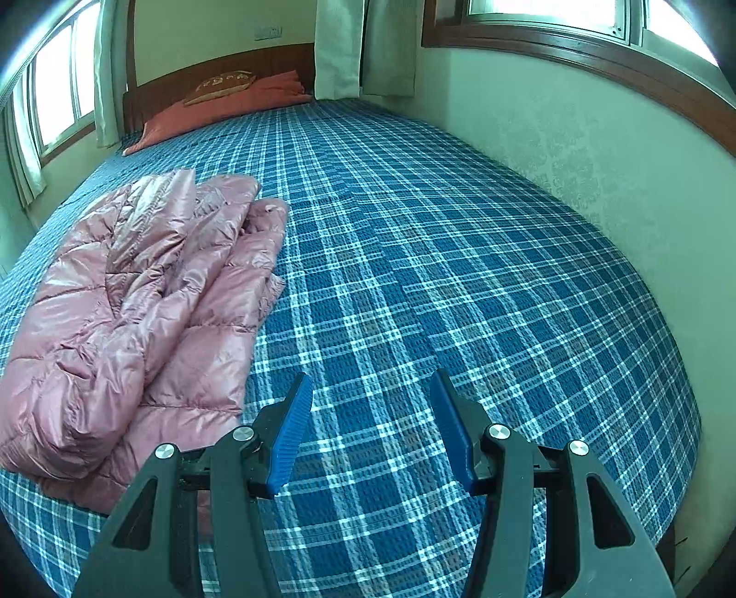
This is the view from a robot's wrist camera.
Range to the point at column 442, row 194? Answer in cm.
roughly 38.7 cm

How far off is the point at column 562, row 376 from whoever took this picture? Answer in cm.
roughly 20.4 cm

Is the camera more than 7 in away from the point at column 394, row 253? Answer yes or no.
yes

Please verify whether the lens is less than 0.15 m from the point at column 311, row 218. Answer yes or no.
no

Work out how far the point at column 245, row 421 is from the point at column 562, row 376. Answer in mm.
roughly 261 mm

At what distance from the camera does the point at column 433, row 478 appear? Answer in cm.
roughly 15.7 cm

